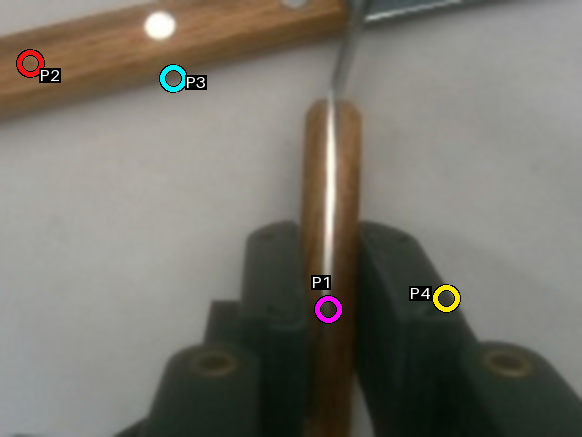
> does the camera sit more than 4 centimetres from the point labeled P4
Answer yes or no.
yes
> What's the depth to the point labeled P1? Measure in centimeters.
8.7
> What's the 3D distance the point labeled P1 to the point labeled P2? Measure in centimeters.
7.7
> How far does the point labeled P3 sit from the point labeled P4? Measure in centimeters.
7.8
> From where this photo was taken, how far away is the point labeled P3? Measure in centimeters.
12.5
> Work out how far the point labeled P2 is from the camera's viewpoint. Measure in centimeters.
11.4
